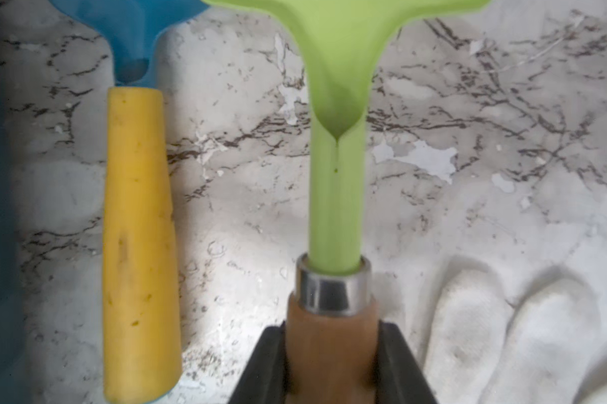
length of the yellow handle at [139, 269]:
9.8 centimeters
